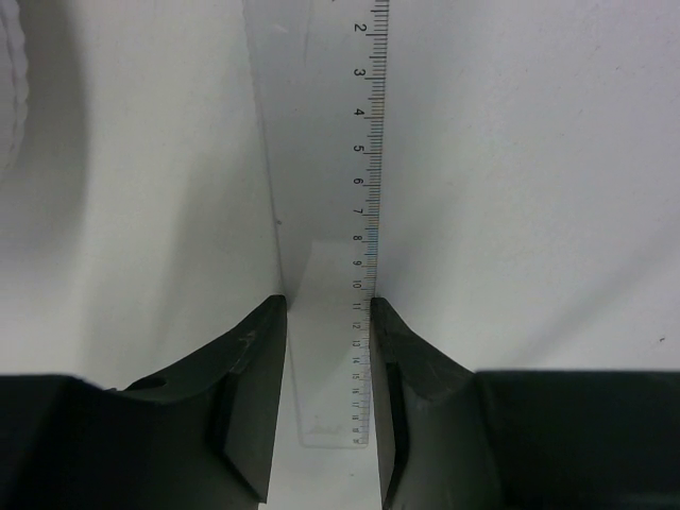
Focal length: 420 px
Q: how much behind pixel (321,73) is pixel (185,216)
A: 28 mm
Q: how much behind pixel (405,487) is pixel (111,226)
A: 58 mm
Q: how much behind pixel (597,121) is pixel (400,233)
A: 23 mm
